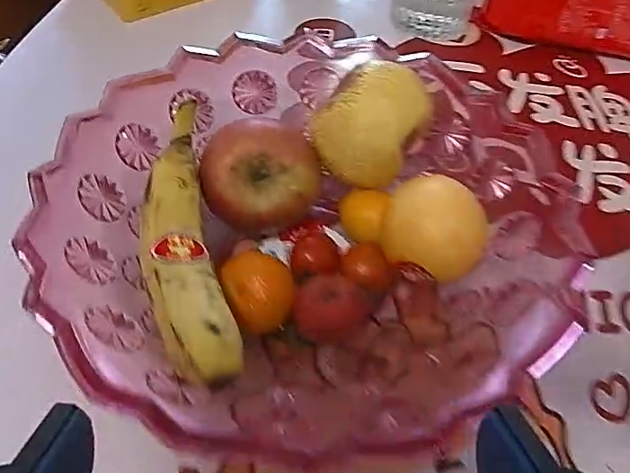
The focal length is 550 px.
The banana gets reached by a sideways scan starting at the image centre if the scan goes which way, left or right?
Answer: left
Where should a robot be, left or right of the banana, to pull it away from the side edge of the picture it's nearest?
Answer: right
